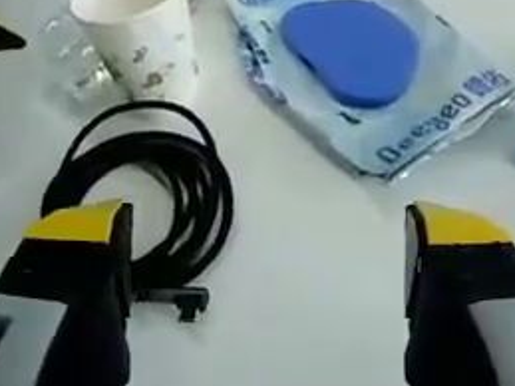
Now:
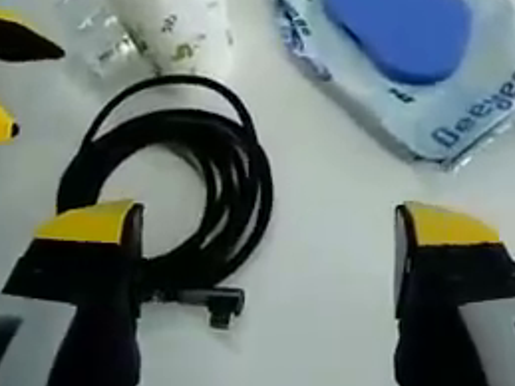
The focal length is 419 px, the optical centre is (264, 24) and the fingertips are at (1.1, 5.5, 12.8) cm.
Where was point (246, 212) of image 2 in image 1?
[209, 222]
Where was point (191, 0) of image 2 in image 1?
[161, 33]
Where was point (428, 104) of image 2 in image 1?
[374, 125]
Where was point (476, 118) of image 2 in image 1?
[415, 137]
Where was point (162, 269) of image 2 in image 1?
[136, 272]
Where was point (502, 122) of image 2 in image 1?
[439, 141]
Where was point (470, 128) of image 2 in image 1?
[409, 146]
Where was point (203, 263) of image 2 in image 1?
[172, 267]
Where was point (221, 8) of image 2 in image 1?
[188, 40]
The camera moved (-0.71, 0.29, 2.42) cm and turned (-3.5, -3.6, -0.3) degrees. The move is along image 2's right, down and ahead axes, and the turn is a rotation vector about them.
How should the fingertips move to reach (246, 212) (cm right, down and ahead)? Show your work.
Match in image 1: (209, 222)
Lens distortion: too large to triangulate
Estimated depth ≈ 15.5 cm
Right of the camera ≈ -0.7 cm
Down from the camera ≈ 7.5 cm
Offset = (right, down, depth) − fingertips = (-0.7, 7.5, 15.5) − (1.1, 5.5, 12.8) = (-1.8, 2.0, 2.7) cm
Between the fingers? no
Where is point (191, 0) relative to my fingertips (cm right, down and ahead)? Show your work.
Match in image 1: (161, 33)
Lens distortion: small
With the camera's turn undone = (161, 33) rotated by (3.5, 3.6, 0.3) degrees = (189, 7)
Parallax in y = 7 − 0 = 7 px, too small to triangulate
Estimated depth ≈ 19.6 cm
Right of the camera = (x − centre x) × depth / focal length = (191 − 264) × 19.6 / 419 = -3.4 cm
Down from the camera = (y − centre y) × depth / focal length = (0 − 24) × 19.6 / 419 = -1.1 cm
Offset = (right, down, depth) − fingertips = (-3.4, -1.1, 19.6) − (1.1, 5.5, 12.8) = (-4.5, -6.6, 6.8) cm
Between the fingers? no
